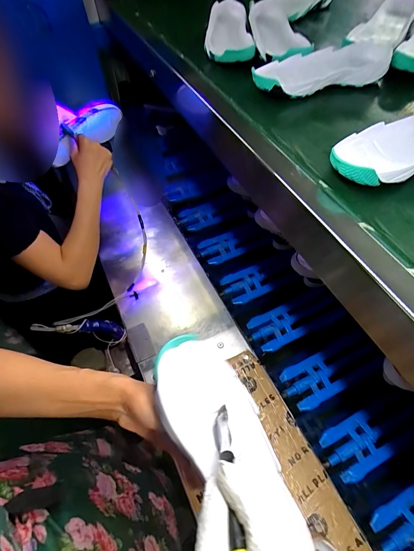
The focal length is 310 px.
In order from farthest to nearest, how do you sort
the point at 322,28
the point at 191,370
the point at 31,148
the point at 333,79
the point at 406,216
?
the point at 31,148 > the point at 322,28 > the point at 333,79 > the point at 406,216 > the point at 191,370

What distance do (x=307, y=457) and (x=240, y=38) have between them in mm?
862

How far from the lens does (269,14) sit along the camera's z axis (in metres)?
0.63

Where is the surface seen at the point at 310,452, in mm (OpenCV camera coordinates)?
(191, 325, 561)

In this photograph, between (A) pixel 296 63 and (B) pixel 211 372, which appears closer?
(B) pixel 211 372

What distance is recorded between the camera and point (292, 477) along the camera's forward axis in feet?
1.77

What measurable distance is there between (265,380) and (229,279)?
11.37 inches

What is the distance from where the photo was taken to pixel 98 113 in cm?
73.9

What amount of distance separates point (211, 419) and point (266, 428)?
0.32 metres

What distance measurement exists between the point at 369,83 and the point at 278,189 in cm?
28.7

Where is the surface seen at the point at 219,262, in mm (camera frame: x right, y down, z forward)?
(35, -38, 867)

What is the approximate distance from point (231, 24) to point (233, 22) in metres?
0.02

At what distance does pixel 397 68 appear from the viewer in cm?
51.6

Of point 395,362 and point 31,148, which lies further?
point 31,148

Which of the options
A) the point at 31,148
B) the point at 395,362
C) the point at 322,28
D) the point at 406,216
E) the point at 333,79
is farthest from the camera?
the point at 31,148

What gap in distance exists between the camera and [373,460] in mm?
590

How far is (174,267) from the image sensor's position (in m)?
0.82

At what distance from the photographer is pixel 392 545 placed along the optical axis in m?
0.52

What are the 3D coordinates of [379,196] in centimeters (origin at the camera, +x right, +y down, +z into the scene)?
(22.0, -10.1, 38.8)

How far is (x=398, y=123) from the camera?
423 millimetres

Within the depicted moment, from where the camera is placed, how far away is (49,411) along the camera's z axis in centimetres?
35.2

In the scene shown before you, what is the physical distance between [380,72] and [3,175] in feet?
3.20
